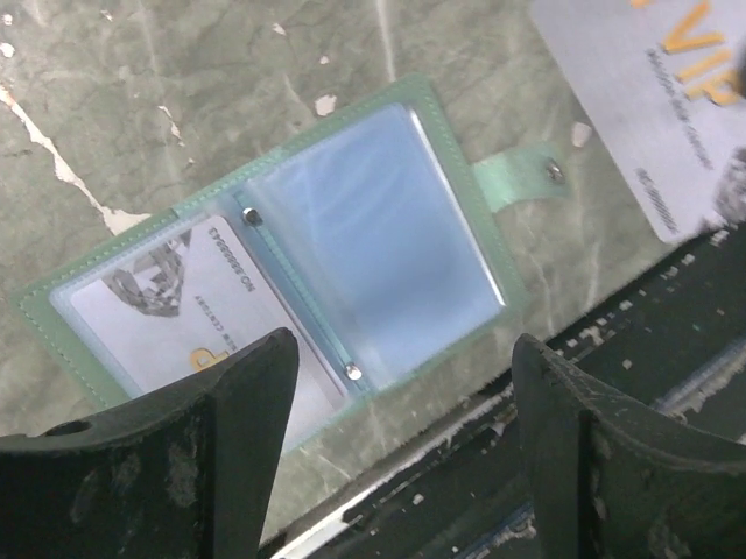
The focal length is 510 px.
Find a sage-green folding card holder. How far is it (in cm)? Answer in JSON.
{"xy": [337, 245], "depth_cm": 18.2}
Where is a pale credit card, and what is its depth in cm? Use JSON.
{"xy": [725, 157], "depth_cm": 13.8}
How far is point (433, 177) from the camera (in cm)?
18.9
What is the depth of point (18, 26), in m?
0.152
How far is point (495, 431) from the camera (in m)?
0.230
